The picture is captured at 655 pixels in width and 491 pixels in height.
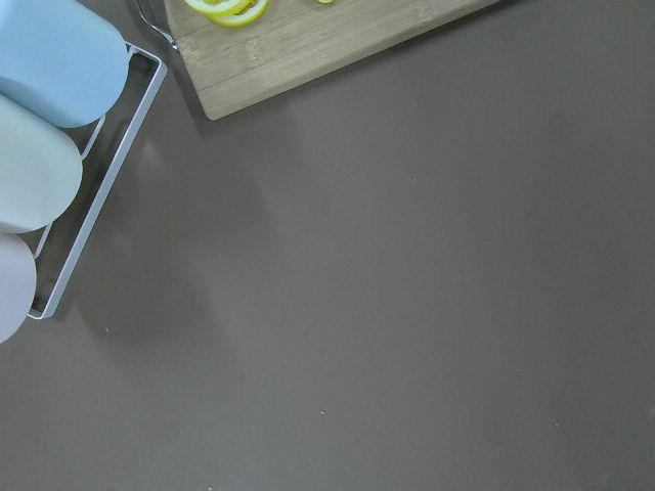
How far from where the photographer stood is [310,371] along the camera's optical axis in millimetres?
386

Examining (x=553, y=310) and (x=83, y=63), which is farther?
(x=553, y=310)

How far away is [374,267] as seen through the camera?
384 mm

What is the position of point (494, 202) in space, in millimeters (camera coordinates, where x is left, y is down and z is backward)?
(-135, -37, -383)

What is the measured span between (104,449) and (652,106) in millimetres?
525

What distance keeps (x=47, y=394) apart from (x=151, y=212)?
17.3 cm

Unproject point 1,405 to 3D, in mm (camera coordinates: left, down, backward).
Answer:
(270, 131, -390)

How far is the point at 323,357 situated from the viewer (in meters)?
0.385

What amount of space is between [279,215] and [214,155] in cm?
7.2

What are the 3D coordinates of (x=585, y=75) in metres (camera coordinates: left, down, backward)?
(-0.208, -0.139, -0.381)

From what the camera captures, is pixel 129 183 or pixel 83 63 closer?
pixel 83 63

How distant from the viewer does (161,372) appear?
0.388 m

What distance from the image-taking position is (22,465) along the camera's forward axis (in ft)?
1.280

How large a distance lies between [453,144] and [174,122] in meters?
0.228

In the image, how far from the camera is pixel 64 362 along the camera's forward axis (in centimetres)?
39.0

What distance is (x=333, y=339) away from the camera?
0.385 m

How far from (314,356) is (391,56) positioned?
0.823 feet

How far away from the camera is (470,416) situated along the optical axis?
383mm

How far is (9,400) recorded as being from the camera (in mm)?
390

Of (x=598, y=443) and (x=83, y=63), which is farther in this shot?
(x=598, y=443)

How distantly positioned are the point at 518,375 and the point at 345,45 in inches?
11.65
